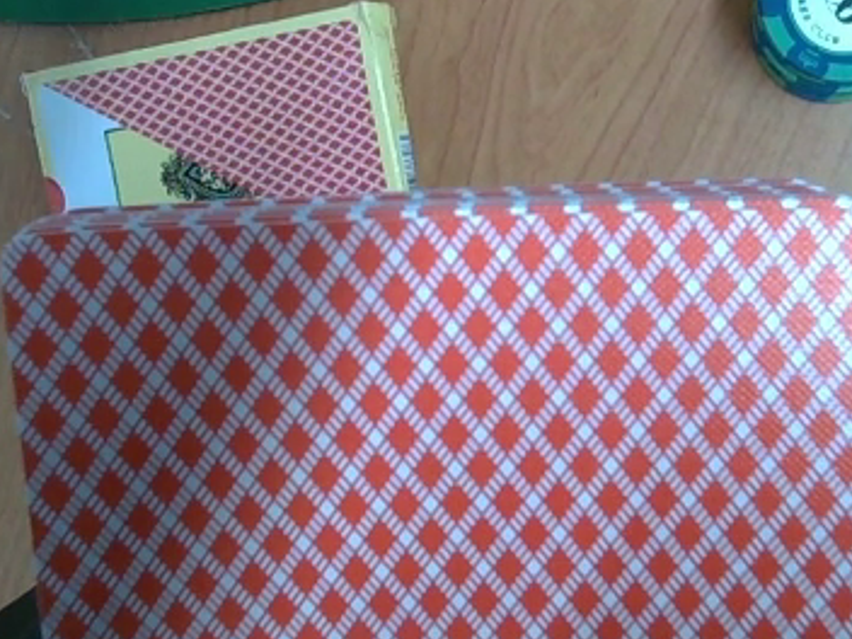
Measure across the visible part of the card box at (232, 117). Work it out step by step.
Real span: about 9.3 cm
Edge pixels: (38, 145), (402, 93)
Apparent span = sqrt((402 - 38)^2 + (145 - 93)^2) = 368 px
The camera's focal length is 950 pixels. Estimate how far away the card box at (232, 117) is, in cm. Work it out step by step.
Distance = focal length * real span / apparent span = 950 * 9.3 / 368 = 24.0 cm
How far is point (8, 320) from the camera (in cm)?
6.6
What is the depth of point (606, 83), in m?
0.24
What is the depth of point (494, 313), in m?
0.07
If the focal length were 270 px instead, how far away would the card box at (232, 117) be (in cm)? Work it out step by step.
Distance = focal length * real span / apparent span = 270 * 9.3 / 368 = 6.8 cm
